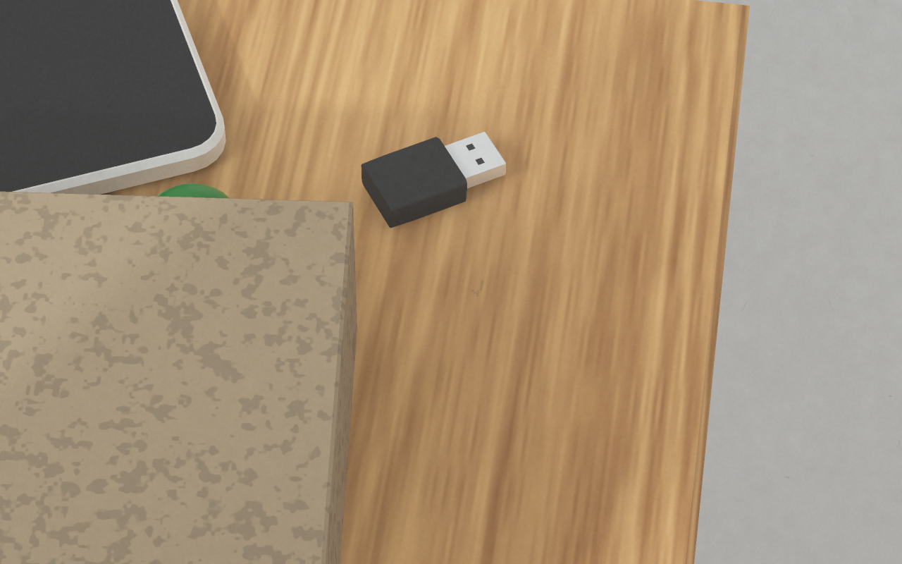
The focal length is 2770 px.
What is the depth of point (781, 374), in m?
1.63
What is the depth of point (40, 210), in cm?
62.4
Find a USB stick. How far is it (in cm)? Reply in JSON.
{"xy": [429, 176], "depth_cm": 68.4}
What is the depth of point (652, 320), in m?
0.67
